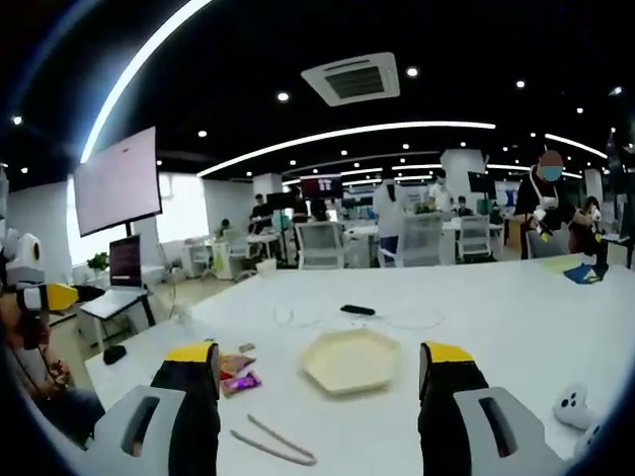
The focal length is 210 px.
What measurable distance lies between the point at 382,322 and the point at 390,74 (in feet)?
7.736

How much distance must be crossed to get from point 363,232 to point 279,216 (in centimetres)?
205.0

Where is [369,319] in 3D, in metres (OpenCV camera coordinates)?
(0.153, 0.241, 0.593)

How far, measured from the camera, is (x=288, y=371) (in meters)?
0.398

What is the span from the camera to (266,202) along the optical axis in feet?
14.086

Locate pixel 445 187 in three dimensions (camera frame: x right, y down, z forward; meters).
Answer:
(2.462, -0.993, 3.558)

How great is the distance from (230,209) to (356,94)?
4.980 metres

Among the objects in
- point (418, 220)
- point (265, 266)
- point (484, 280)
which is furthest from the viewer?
point (418, 220)

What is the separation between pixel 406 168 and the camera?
16.854ft

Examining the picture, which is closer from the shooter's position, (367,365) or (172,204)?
(367,365)

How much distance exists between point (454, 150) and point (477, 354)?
19.505 feet

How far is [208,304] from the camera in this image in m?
0.818

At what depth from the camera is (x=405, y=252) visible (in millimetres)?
1687

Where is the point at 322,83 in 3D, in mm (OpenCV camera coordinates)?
(51, -1705, 1921)

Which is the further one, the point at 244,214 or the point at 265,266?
the point at 244,214

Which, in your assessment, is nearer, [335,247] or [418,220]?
[418,220]

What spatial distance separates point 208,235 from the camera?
16.929 feet

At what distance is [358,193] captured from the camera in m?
4.934

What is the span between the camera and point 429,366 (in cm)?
7.3

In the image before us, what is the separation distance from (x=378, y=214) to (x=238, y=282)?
285.4 cm

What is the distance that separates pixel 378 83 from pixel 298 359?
260.5cm

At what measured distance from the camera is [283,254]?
4489 millimetres

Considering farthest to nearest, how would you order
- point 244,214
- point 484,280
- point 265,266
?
point 244,214 > point 265,266 > point 484,280
